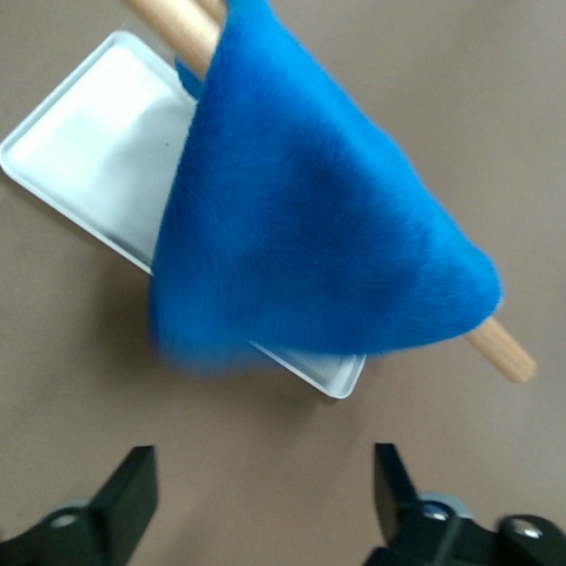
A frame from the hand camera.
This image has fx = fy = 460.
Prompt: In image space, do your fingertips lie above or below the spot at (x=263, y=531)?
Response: above

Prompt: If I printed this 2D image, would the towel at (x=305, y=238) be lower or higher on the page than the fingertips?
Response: higher

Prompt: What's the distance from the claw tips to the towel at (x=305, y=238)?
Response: 3.2 inches

